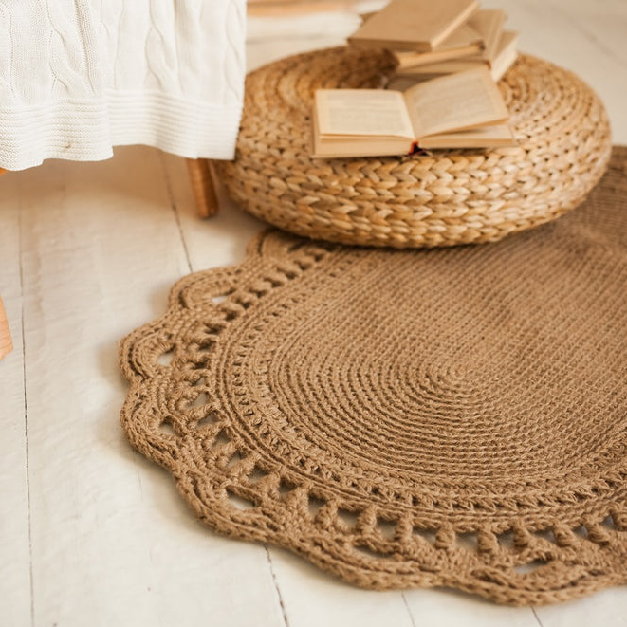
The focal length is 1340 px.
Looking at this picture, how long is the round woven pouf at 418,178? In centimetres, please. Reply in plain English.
The span of the round woven pouf at 418,178 along its longest direction is 53.0 centimetres.
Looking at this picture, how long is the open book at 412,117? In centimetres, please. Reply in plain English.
The span of the open book at 412,117 along its longest direction is 25.9 centimetres.
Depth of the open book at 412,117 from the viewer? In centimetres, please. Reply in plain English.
The open book at 412,117 sits 181.1 centimetres from the camera.
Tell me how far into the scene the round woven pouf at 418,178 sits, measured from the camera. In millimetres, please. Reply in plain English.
Along the camera's viewing axis, the round woven pouf at 418,178 is 1748 millimetres out.
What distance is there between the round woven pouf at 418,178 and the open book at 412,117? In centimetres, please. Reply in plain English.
The actual distance between the round woven pouf at 418,178 and the open book at 412,117 is close to 11.1 centimetres.
